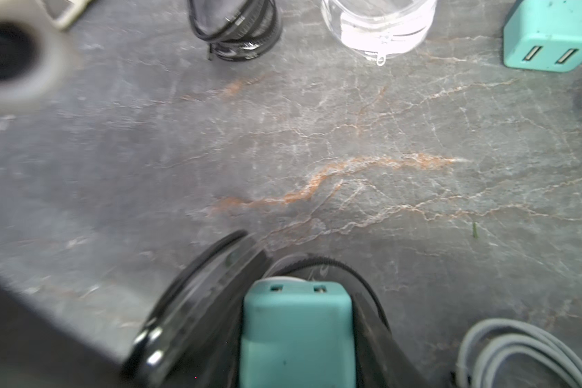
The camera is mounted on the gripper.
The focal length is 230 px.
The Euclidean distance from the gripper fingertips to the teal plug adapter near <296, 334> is 1.8 centimetres.
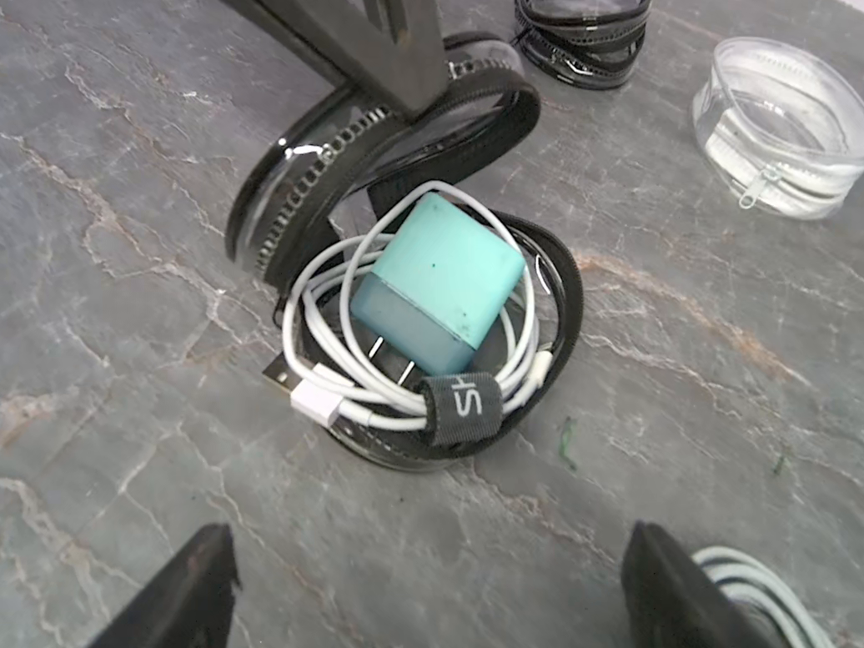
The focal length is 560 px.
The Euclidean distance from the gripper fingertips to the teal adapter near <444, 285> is 6.7 centimetres.
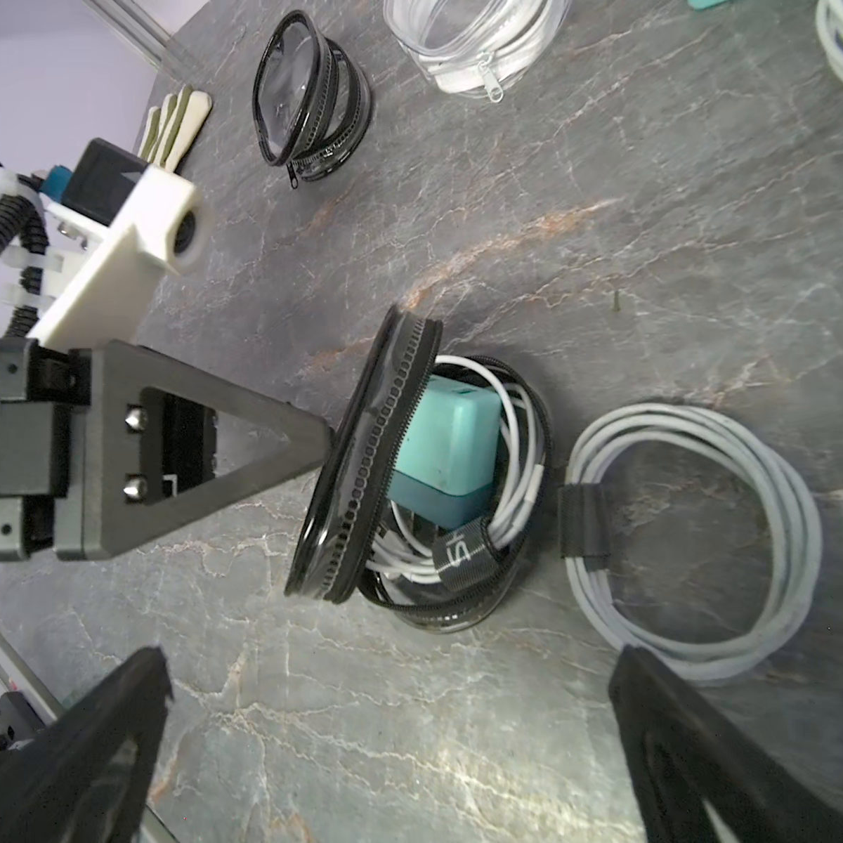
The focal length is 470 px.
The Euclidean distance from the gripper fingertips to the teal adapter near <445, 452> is 8.0 centimetres.
